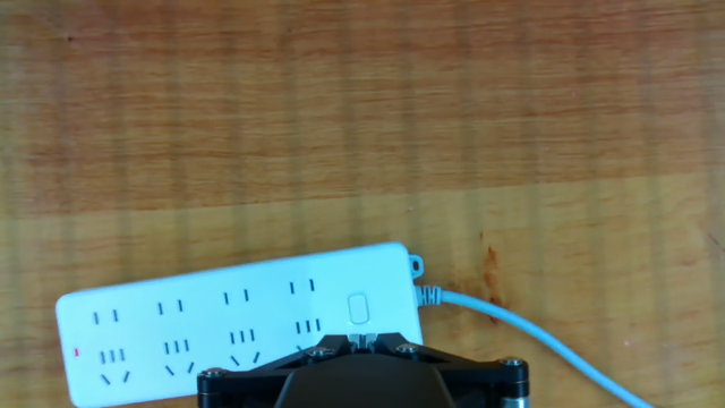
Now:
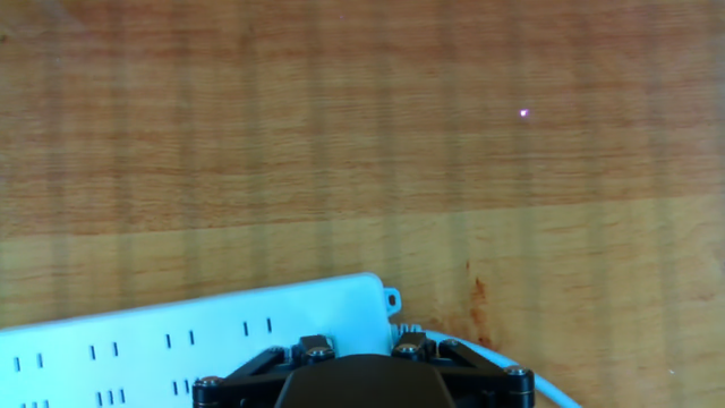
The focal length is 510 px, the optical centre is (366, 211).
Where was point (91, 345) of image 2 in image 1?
[158, 302]
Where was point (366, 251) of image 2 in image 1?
[392, 223]
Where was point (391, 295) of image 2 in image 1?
[415, 261]
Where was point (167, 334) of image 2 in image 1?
[224, 293]
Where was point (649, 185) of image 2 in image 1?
[640, 165]
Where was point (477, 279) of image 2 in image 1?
[489, 247]
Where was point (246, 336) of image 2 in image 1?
[292, 293]
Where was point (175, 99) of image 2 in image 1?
[223, 91]
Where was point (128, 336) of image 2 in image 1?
[189, 295]
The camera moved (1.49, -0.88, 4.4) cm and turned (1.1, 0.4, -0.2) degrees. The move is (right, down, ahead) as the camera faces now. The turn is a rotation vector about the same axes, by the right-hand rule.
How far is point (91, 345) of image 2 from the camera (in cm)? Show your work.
Same point in image 1: (158, 302)
Lens distortion: small
With the camera's turn undone = (158, 302) rotated by (-1.1, -0.4, 0.2) degrees = (153, 312)
Disparity in x = 153 - 91 = 62 px
Pixels from centre = 153 - 366 = -213 px
Depth = (focal length * move right - pixels from centre * move ahead) / disparity = (510 * 1.49 - (-213) * 4.4) / 62 = (759.9 - (-937.2)) / 62 = 1697.1 / 62 = 27.4 cm
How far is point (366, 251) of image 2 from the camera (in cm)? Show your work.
Same point in image 1: (392, 223)
Lens distortion: small
With the camera's turn undone = (392, 223) rotated by (-1.1, -0.4, 0.2) degrees = (388, 233)
Disparity in x = 388 - 366 = 22 px
Pixels from centre = 388 - 366 = 22 px
Depth = (focal length * move right - pixels from centre * move ahead) / disparity = (510 * 1.49 - 22 * 4.4) / 22 = (759.9 - 96.8) / 22 = 663.1 / 22 = 30.1 cm
